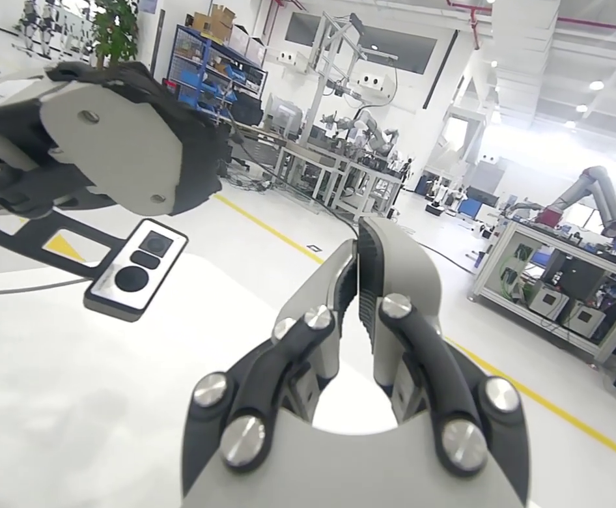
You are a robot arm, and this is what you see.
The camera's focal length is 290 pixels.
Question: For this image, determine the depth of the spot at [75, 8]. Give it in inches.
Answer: about 185.9 in

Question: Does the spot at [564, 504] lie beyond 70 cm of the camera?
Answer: yep

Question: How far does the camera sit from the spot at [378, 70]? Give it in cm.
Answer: about 544.1 cm

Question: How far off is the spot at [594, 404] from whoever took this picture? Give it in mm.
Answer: about 1848 mm

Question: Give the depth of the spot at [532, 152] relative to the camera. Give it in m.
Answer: about 5.165 m

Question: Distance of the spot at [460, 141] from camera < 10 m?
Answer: yep

